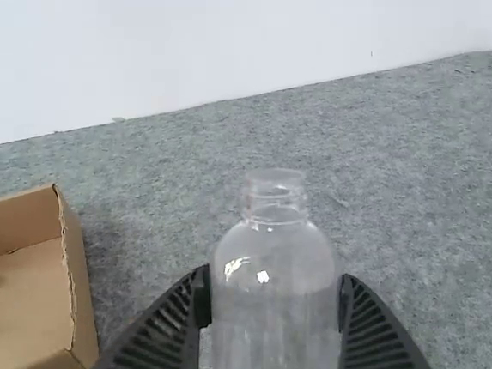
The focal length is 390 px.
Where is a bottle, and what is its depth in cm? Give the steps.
Location: (276, 336)
Endpoints: (212, 291), (338, 289)
Size in pixels = sqrt((338 - 212)^2 + (291 - 289)^2) = 126 px
Actual size: about 4.2 cm
Depth = focal length * actual size / size in pixels = 390 * 4.2 / 126 = 13.0 cm
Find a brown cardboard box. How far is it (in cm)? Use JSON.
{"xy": [48, 338], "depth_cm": 27.2}
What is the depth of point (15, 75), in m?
0.411
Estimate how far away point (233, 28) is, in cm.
44.9
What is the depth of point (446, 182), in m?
0.375
